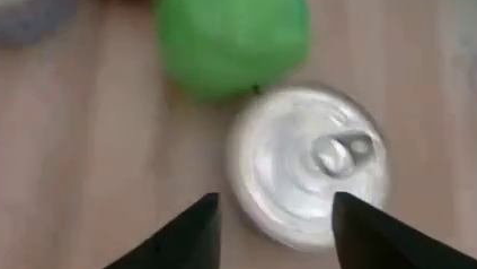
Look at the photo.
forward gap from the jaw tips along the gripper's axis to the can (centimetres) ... 8
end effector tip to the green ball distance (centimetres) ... 10
